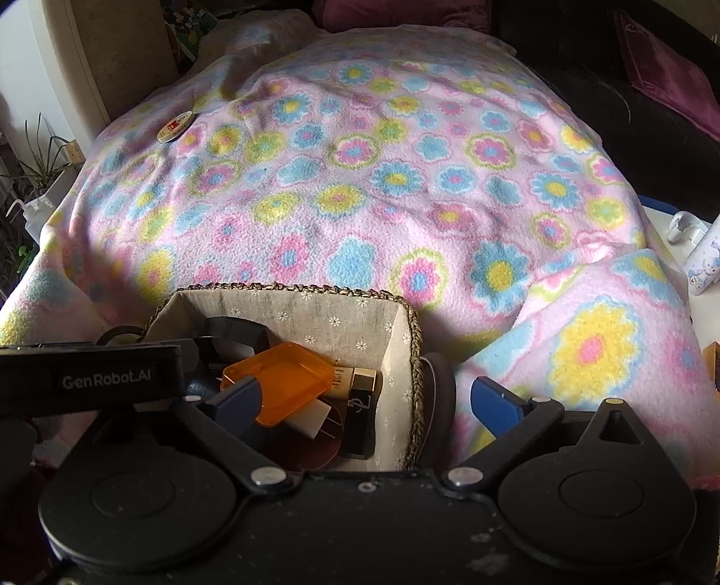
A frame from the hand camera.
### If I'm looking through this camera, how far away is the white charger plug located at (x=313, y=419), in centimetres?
Estimated at 26.6cm.

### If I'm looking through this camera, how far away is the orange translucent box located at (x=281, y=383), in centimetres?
Estimated at 25.6cm.

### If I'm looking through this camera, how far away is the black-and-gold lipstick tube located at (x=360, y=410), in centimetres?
Estimated at 27.0cm.

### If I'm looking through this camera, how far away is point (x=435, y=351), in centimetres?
Estimated at 26.7cm.

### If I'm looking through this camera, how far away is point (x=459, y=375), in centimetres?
Estimated at 23.1cm.

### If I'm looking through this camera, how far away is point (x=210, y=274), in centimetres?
Estimated at 29.7cm.

